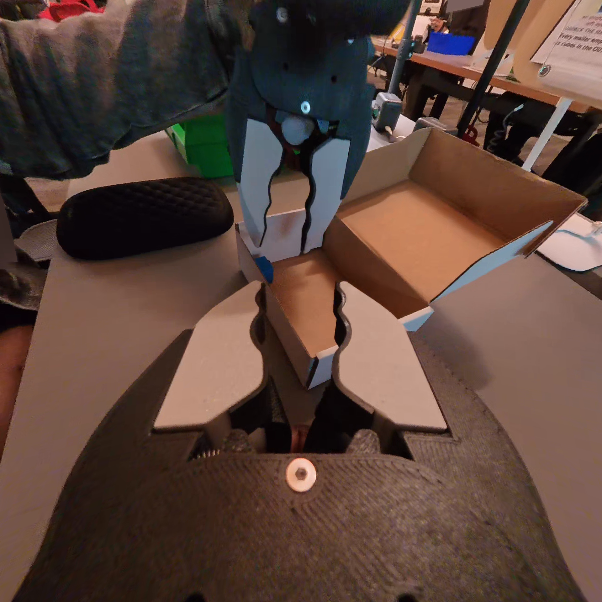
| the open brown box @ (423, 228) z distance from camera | 0.243 meters |
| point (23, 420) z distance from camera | 0.168 meters |
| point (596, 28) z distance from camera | 0.295 meters |
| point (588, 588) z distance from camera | 0.143 meters |
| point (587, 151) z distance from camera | 1.389 meters |
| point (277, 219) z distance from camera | 0.249 meters |
